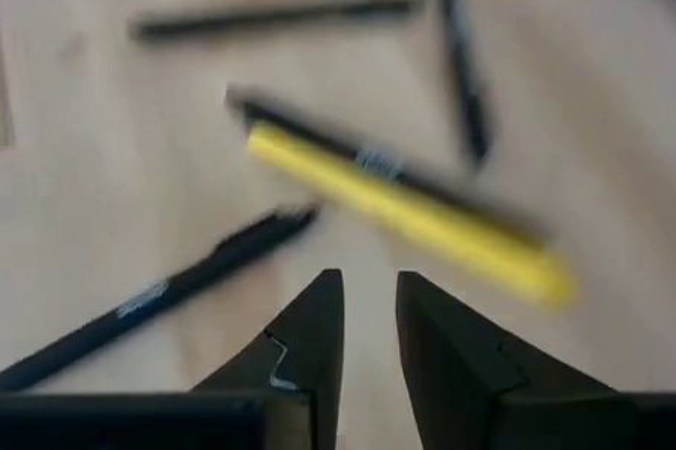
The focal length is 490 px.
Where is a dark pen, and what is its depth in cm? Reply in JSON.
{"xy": [250, 244], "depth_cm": 18.6}
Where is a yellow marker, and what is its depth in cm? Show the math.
Pixel: (503, 256)
Edge pixels: (250, 131), (571, 292)
Size in the image = √((571 − 250)² + (292 − 131)²) = 359 px
Physical size ≈ 14.1 cm
Depth = focal length × physical size ÷ size in the image = 490 × 14.1 ÷ 359 = 19.2 cm
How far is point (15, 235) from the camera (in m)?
0.191
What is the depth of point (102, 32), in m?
0.233
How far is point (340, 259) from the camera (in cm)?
18.6
